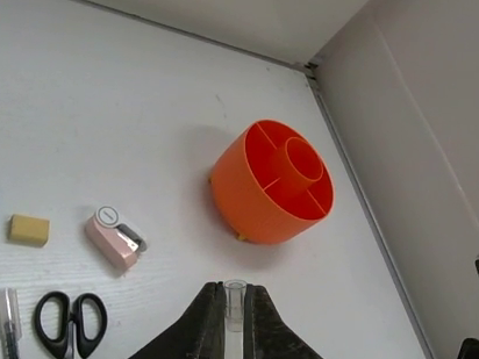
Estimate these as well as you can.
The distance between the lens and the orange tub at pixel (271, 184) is 53.6 cm.
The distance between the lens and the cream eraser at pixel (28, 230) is 41.7 cm.
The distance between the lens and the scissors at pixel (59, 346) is 39.8 cm.
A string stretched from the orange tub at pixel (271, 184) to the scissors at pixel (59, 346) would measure 28.5 cm.
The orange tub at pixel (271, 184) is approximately 14.3 cm in width.
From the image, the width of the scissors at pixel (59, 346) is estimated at 6.6 cm.
